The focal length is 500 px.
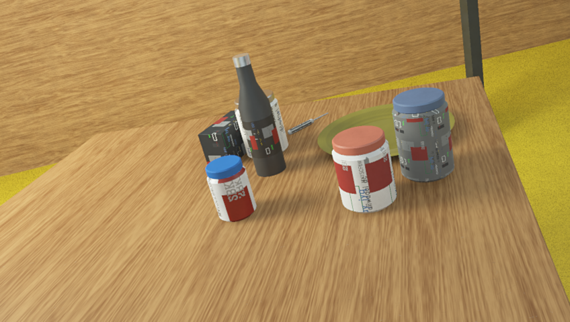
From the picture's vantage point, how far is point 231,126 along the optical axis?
1049 mm

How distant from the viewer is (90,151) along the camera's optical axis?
53.68 inches

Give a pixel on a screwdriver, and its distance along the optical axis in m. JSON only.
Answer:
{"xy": [303, 125], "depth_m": 1.144}

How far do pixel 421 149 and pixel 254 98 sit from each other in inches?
12.20

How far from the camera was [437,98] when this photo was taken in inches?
29.66

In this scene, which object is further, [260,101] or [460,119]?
[460,119]

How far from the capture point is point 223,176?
0.796m

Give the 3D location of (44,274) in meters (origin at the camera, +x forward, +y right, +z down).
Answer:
(0.824, -0.394, 0.186)

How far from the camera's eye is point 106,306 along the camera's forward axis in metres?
0.703

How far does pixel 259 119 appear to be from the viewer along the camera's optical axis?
3.000 ft

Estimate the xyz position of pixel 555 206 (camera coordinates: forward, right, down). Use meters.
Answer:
(1.685, 0.905, 0.154)

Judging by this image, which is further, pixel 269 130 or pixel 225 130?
pixel 225 130

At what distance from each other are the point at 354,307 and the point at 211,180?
330mm

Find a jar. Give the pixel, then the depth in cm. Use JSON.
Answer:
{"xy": [230, 188], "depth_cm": 80.3}

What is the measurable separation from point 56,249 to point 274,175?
41.2 centimetres

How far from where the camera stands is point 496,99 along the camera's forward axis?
262.0 centimetres

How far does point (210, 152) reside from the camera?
1.056 metres

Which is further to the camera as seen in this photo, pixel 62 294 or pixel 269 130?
pixel 269 130

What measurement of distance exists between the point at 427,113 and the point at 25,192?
3.104 feet
